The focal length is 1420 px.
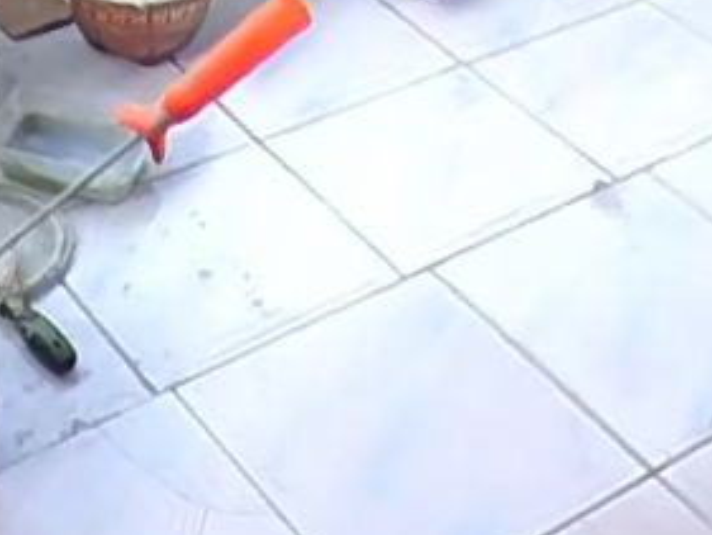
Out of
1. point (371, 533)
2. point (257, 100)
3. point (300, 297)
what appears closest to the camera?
point (371, 533)

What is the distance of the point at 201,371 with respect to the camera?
4.181 ft

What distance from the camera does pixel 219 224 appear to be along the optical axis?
148.3cm

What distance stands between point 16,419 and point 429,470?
1.189 ft

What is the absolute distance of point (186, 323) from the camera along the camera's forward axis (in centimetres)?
136.7

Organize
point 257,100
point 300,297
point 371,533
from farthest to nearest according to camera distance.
point 257,100 > point 300,297 > point 371,533

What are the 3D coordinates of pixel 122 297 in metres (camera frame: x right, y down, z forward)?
(-0.230, 0.030, 1.392)

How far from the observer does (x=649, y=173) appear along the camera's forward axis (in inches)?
61.08

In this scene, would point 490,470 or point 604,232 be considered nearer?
point 490,470

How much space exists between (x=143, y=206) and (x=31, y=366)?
0.892ft

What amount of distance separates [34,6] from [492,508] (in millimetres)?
942

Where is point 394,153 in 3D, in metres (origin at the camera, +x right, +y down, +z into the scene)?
(0.041, -0.126, 1.597)

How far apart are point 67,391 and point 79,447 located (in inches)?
3.24

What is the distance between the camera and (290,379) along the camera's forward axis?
125.9cm

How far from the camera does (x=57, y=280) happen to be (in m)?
1.389

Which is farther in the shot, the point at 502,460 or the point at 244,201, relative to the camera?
the point at 244,201

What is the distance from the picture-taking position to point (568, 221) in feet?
4.796

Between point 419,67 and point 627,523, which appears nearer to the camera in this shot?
point 627,523

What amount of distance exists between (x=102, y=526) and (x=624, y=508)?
42.8cm

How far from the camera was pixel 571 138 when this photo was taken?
1.650m

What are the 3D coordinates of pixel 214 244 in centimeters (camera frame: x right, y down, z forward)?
(-14.5, -2.3, 145.5)

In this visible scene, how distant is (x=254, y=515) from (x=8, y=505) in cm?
20.4

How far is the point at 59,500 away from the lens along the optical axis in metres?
1.148
